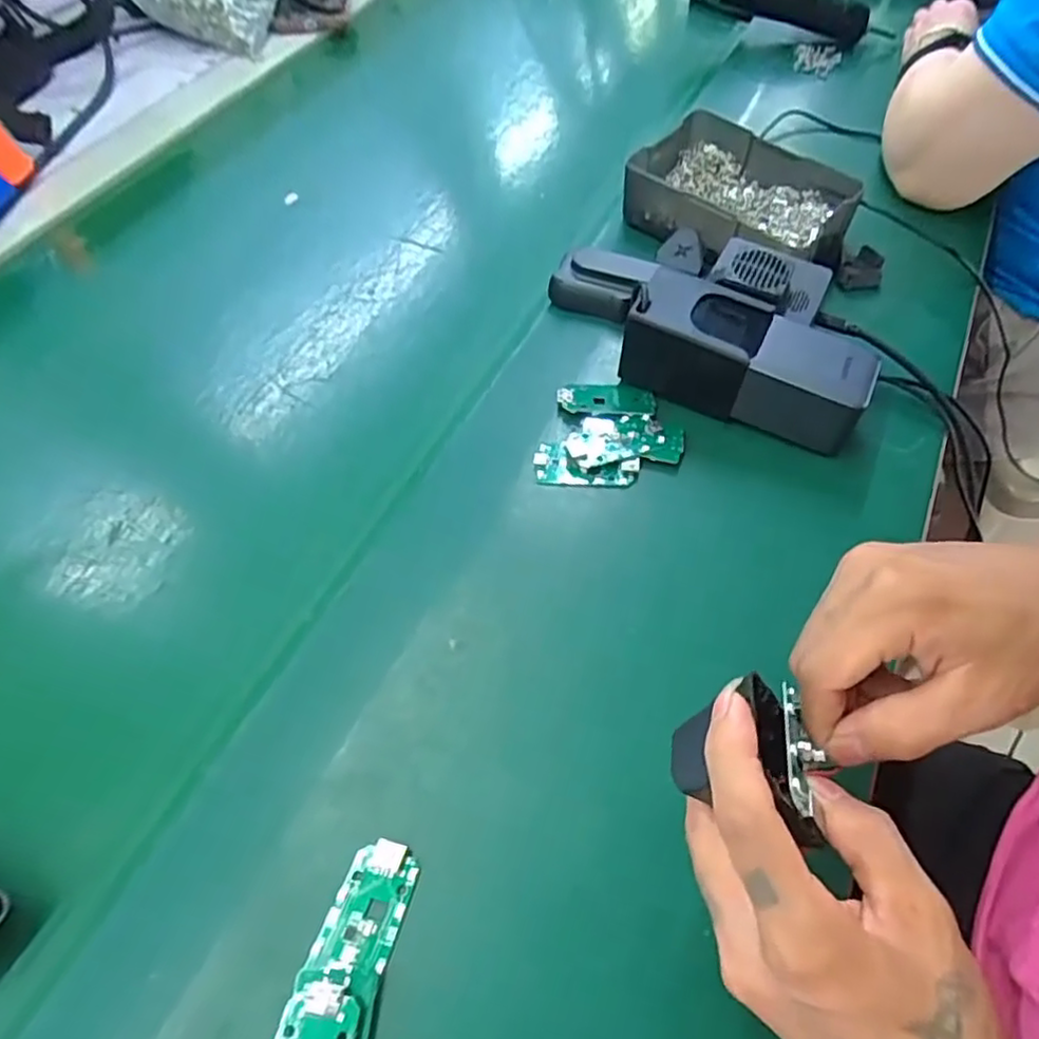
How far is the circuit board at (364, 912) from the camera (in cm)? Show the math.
Edges: (403, 843), (337, 985)
Actual size ≈ 6.7 cm
Size in pixels = √((403 − 337)² + (985 − 843)²) = 157 px
Focal length ≈ 680 px
Depth = focal length × actual size ÷ size in pixels = 680 × 6.7 ÷ 157 = 29.0 cm
